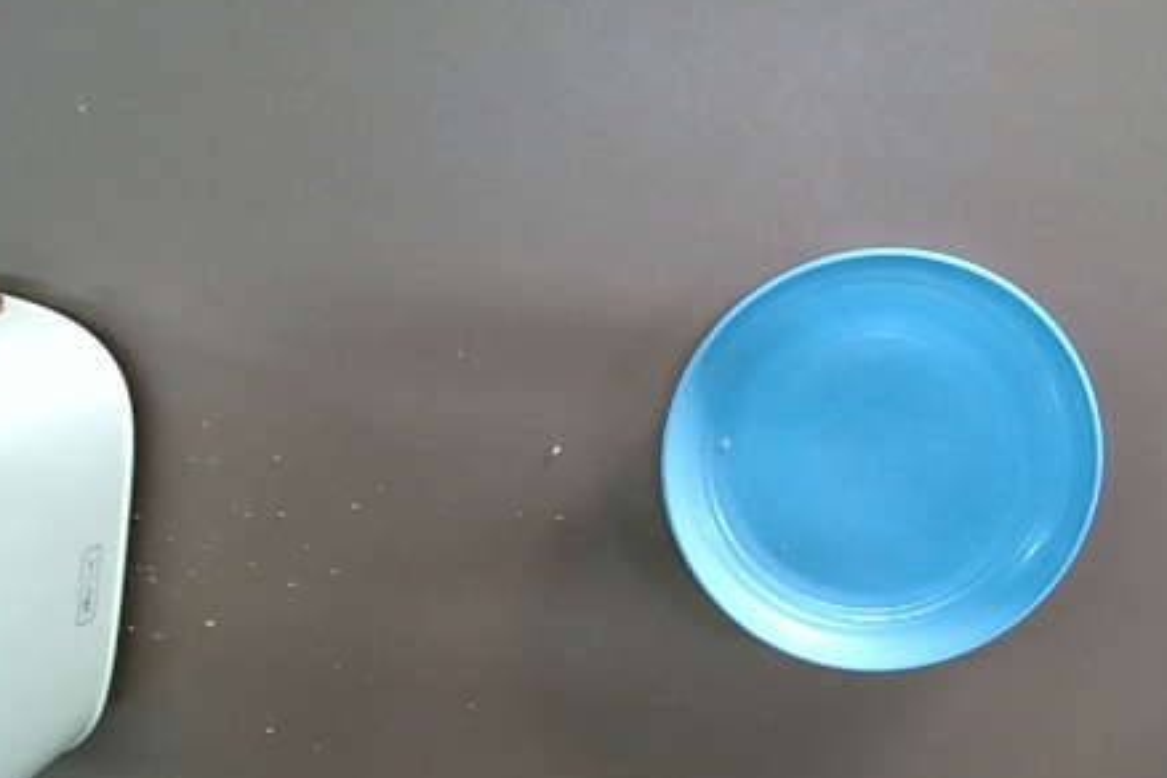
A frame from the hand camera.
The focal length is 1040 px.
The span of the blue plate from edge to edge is 20 centimeters.
